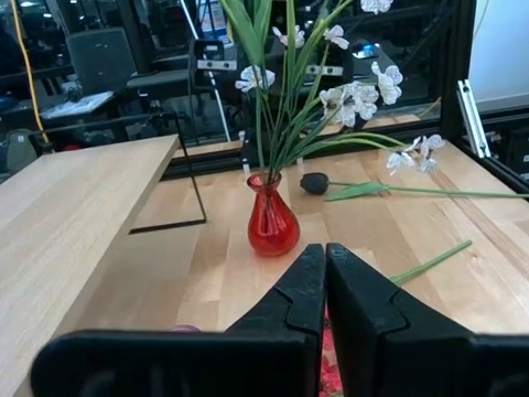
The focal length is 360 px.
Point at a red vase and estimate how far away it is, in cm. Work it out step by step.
Location: (270, 225)
Opposite edges: (272, 177), (274, 256)
Span in the image = sqrt((274 - 272)**2 + (256 - 177)**2) = 79 px
True span ~ 10.3 cm
Distance = focal length * true span / span in the image = 360 * 10.3 / 79 = 46.9 cm
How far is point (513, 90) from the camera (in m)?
3.036
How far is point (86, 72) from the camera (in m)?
2.659
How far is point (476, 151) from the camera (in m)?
0.632
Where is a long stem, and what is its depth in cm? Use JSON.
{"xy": [456, 193], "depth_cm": 53.8}
